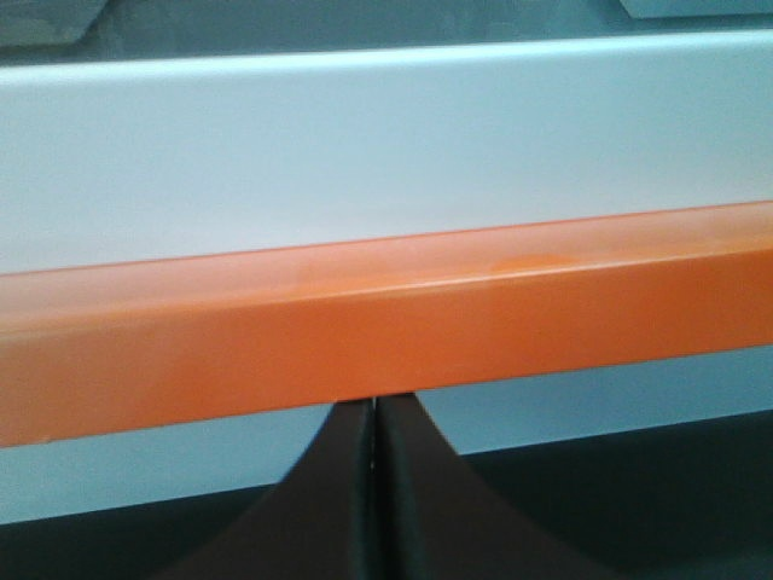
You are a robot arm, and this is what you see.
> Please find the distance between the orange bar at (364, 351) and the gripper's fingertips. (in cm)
Roughly 2.2cm.
